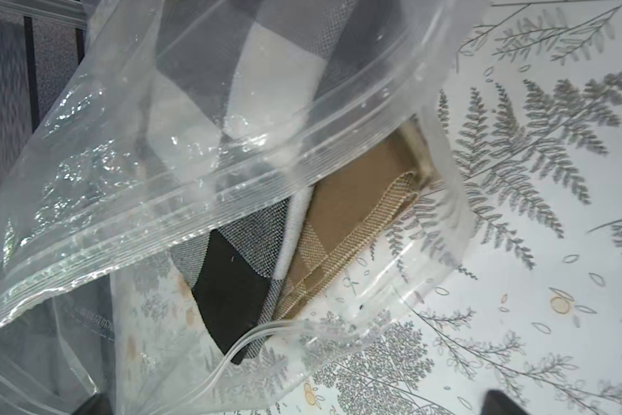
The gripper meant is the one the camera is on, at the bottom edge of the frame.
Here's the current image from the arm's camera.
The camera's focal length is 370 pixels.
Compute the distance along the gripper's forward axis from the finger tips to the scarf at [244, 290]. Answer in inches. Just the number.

6.7

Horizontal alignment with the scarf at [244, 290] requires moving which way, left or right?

left

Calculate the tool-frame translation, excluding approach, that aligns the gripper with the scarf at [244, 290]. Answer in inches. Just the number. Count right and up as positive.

(-1.5, -4.0)

